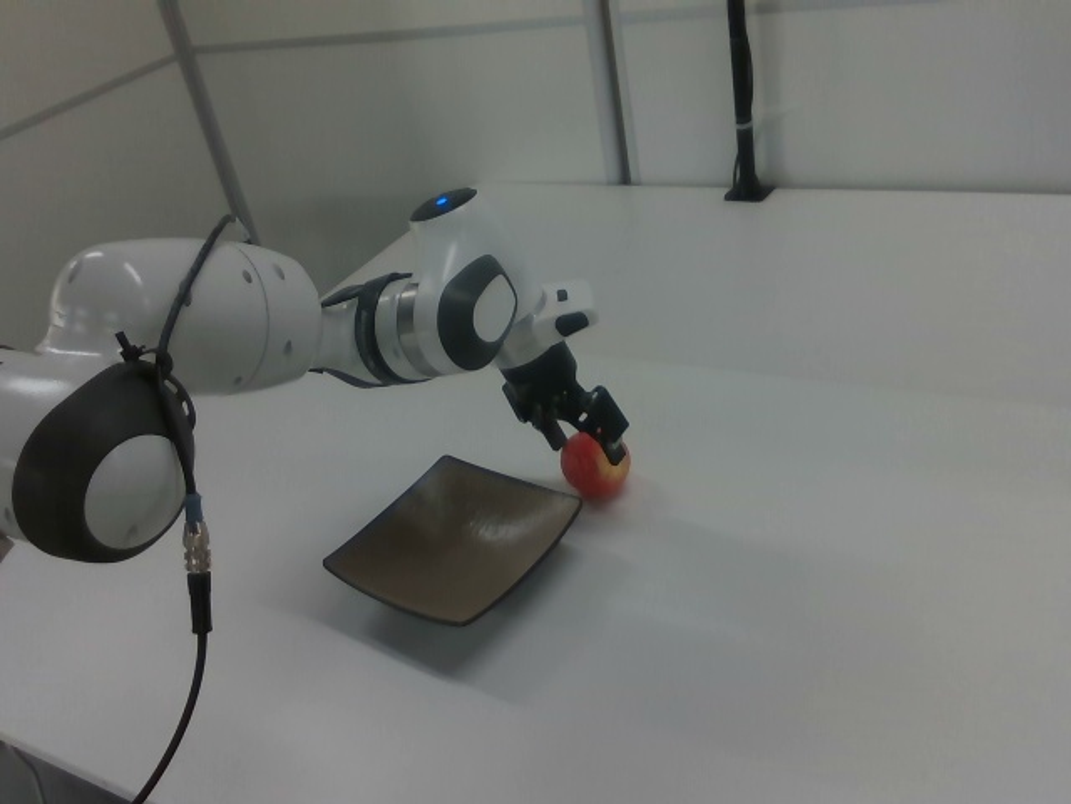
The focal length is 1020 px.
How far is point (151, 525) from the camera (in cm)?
58.7
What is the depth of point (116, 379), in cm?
58.7
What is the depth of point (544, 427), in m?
1.154
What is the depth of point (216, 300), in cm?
66.1
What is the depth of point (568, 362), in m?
1.050
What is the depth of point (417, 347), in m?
0.903
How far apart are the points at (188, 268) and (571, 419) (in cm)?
50.5
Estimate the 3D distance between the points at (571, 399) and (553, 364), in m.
0.047
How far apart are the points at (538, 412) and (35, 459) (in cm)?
62.4
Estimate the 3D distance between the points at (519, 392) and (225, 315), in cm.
43.5
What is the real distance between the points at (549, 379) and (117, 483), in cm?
54.2
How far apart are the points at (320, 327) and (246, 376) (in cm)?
7.0
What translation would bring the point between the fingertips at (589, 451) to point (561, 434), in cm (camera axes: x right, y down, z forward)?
-3.1, -1.8, 2.8
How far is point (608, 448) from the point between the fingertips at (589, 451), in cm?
5.6
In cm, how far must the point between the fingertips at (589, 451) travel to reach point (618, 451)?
5.9
